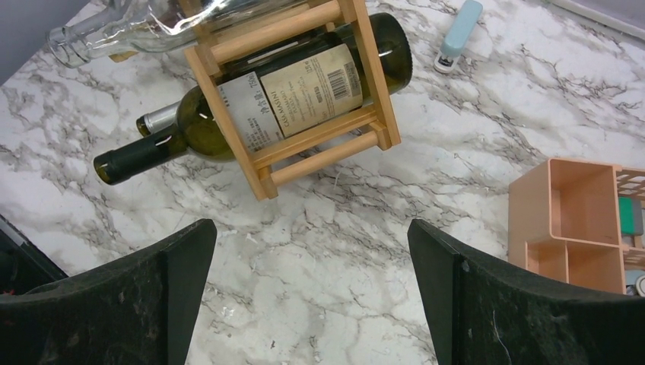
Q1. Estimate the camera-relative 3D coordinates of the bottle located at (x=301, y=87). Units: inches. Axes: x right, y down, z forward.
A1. (-0.7, -3.2, 10.7)

